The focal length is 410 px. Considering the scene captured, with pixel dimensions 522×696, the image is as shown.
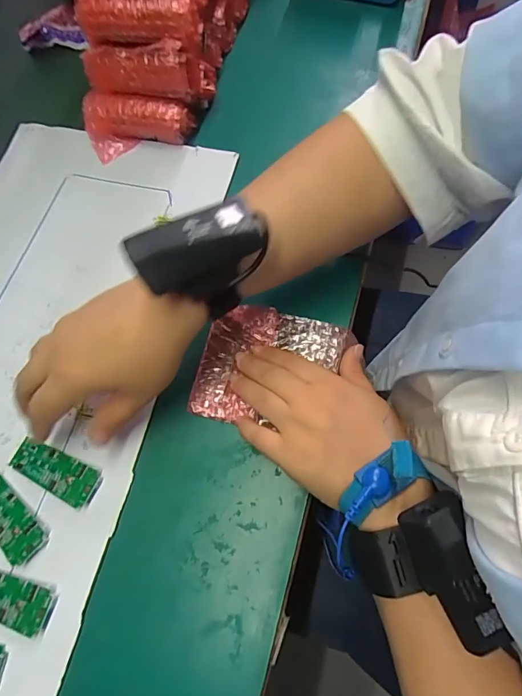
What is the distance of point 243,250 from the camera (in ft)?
0.749

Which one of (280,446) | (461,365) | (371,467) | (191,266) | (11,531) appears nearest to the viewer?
(461,365)

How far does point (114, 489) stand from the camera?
31.8cm

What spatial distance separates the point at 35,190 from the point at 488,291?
435 mm

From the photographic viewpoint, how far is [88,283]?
38.4 centimetres

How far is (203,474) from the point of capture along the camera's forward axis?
31.5 cm

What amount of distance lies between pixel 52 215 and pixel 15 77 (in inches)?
9.70

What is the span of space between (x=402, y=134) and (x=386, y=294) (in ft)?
1.047

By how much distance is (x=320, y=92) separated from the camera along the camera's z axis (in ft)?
1.464

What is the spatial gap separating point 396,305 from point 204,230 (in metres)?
0.364

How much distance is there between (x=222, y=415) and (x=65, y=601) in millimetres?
161

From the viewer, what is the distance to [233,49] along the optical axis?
467 millimetres

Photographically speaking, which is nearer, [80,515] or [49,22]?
[80,515]

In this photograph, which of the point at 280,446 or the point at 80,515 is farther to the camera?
the point at 80,515

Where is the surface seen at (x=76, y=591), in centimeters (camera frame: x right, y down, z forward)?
(-12.5, 16.7, 29.6)

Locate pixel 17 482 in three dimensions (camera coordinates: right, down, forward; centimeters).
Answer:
(-18.2, 10.1, 32.6)

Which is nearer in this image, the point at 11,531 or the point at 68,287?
the point at 11,531

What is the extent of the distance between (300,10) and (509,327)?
52.9cm

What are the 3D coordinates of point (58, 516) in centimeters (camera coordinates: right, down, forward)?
(-14.6, 12.2, 31.4)

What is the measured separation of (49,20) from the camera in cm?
52.4

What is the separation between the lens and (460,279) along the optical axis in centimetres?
21.2

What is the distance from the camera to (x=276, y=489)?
0.306 metres

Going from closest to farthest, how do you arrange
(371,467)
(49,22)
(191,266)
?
(191,266) → (371,467) → (49,22)
